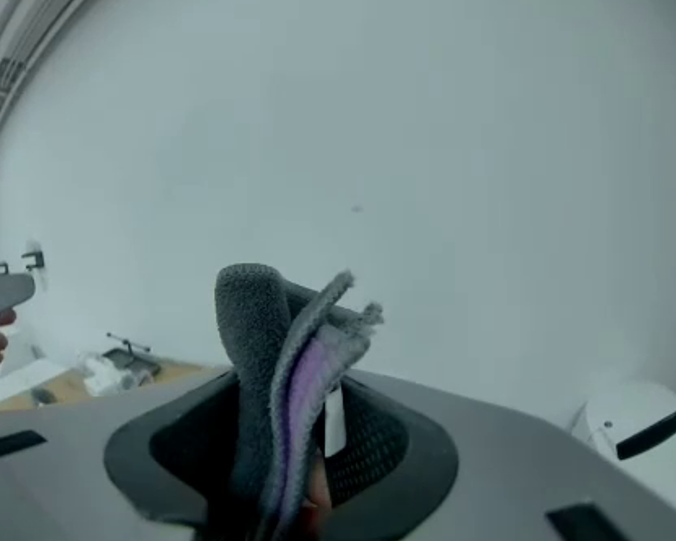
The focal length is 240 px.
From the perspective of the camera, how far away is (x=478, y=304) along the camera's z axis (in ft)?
1.71

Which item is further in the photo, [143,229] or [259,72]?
[143,229]

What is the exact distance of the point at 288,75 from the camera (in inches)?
18.53

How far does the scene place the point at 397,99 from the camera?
0.46 m

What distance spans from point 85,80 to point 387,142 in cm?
130.3

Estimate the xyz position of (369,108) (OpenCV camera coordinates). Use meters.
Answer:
(0.081, -0.348, 0.471)

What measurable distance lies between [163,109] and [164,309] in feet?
2.04

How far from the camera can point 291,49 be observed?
45.6cm

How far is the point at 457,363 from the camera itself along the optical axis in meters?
0.55

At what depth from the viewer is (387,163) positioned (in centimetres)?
49.1

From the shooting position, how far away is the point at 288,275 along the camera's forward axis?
557 millimetres

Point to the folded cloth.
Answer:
(281, 366)

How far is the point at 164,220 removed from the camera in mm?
574

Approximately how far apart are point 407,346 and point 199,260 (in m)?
0.56

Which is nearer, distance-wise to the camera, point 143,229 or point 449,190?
point 449,190

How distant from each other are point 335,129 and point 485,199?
351 mm

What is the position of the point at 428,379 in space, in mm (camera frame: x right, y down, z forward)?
(218, 257, 563)
